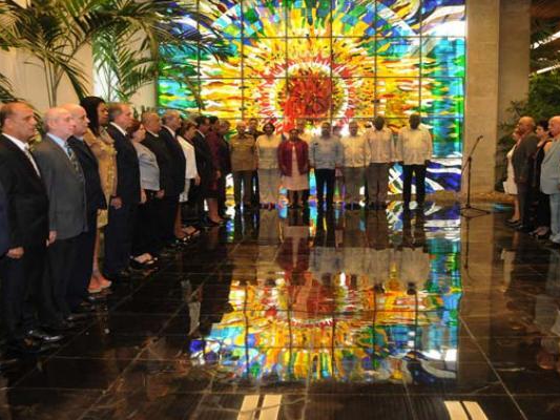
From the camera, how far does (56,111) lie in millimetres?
5269

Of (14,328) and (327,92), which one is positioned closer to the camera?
(14,328)

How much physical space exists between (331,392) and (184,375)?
0.87m

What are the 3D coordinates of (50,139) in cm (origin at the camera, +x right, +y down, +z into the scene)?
(-159, -49, 529)

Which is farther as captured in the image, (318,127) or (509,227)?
(318,127)

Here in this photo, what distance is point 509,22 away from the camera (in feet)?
53.0

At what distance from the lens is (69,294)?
5.77 meters

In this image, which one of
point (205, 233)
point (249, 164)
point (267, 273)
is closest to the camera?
point (267, 273)

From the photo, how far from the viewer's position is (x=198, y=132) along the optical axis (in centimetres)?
1116

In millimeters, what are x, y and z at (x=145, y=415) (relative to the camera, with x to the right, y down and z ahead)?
(-657, 1005, 3710)

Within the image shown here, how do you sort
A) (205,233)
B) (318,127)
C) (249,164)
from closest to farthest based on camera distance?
(205,233)
(249,164)
(318,127)

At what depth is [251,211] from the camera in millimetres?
13434

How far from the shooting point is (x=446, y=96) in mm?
16727

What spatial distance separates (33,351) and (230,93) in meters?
13.0

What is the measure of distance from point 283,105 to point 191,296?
1134cm

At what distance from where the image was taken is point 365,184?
47.3 ft

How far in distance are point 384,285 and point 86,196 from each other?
2.68m

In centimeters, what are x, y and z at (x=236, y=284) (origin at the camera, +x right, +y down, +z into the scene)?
(-39, 67, 687)

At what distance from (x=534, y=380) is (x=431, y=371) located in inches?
22.3

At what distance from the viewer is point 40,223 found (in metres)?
4.88

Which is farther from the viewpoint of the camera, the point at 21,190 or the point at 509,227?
the point at 509,227

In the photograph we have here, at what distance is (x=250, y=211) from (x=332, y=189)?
1591mm

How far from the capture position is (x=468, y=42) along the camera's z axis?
16040mm
